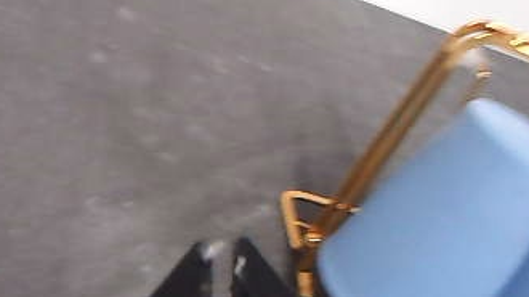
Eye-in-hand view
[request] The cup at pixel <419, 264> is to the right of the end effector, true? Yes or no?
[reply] yes
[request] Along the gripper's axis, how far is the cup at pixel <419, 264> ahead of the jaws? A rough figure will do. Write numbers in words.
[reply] one hundred eighty-three millimetres
